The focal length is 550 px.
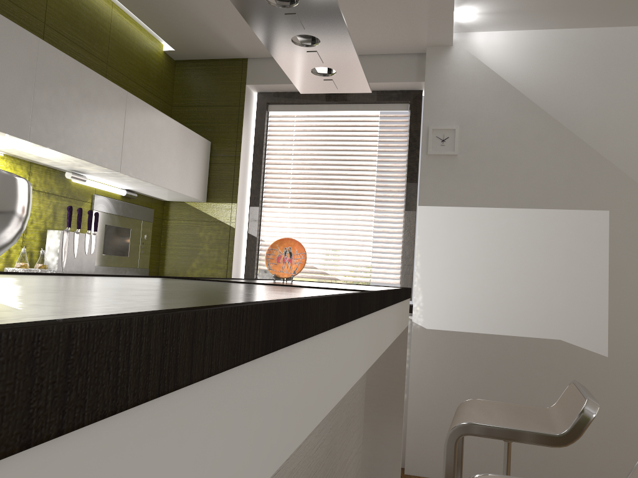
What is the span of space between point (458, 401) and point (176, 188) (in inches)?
85.0

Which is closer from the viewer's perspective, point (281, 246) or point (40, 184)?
point (281, 246)

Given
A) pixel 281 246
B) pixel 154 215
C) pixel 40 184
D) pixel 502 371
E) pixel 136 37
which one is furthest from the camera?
pixel 154 215

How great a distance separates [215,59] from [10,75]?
202cm

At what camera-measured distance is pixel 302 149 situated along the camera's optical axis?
3.98 m

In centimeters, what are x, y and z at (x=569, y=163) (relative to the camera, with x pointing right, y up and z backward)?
(149, 45, -328)

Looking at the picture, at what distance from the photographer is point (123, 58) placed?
341cm

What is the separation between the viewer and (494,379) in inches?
129

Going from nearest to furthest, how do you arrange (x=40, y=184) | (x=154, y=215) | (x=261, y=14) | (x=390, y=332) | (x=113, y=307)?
(x=113, y=307), (x=261, y=14), (x=390, y=332), (x=40, y=184), (x=154, y=215)

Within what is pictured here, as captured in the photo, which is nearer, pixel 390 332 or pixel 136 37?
pixel 390 332

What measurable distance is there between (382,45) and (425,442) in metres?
2.50

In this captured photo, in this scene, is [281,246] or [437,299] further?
[437,299]

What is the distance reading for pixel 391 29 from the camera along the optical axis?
3313 millimetres

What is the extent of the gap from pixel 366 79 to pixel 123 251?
2.00 m

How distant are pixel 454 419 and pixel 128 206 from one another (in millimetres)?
2469

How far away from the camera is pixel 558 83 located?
131 inches

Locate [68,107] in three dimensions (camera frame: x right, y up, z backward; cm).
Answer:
(-111, 58, -245)

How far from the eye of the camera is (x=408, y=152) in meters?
3.77

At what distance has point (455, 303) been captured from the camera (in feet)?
11.0

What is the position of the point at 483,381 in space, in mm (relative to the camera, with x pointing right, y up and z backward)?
(981, -851, -3288)

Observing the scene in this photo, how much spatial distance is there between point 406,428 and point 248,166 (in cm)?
210

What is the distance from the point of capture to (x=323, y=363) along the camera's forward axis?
0.85m

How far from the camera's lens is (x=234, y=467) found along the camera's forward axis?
50 centimetres
